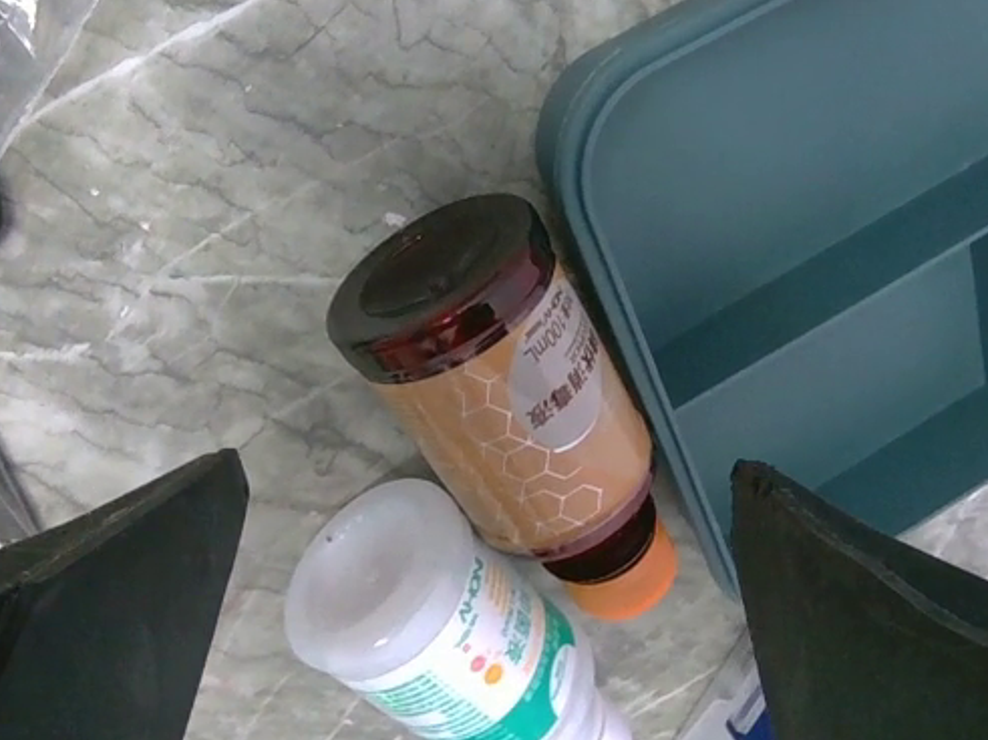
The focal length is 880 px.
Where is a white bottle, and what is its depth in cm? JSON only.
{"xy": [417, 620], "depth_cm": 17.3}
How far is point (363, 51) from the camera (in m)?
0.165
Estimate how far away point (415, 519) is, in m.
0.190
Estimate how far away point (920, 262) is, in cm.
20.3
